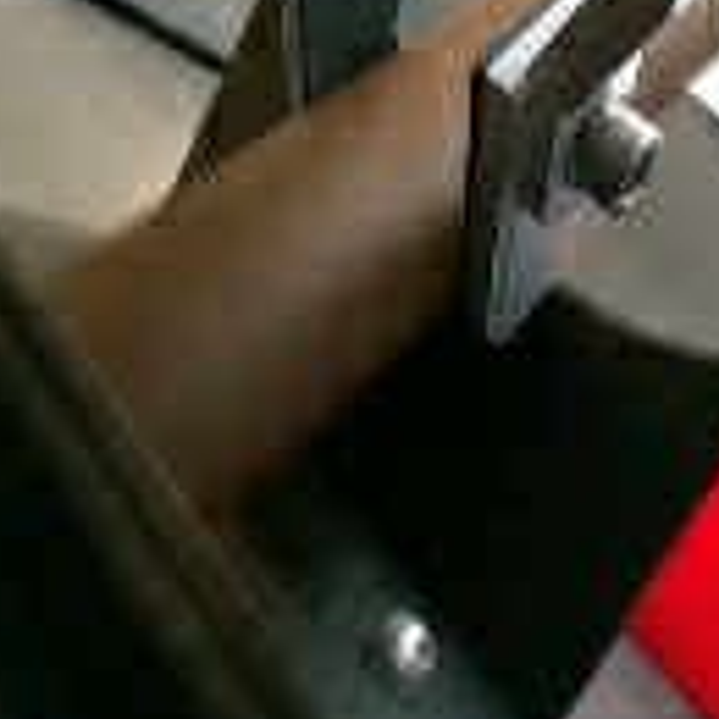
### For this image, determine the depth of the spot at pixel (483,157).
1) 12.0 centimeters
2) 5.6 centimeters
1)

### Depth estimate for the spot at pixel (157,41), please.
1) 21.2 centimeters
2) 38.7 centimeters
2)

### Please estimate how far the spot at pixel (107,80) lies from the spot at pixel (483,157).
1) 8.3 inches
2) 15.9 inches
1)

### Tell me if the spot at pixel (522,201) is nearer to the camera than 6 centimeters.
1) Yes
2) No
2)

